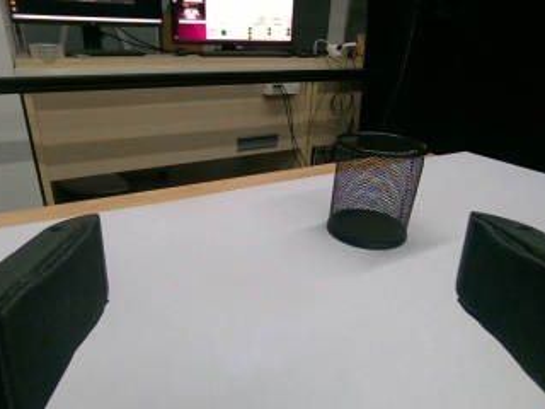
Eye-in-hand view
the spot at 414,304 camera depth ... 29.5 centimeters
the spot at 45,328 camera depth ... 6.2 centimeters
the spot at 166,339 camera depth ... 23.8 centimeters
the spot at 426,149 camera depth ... 35.4 centimeters
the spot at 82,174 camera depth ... 135.1 centimeters
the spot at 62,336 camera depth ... 6.8 centimeters
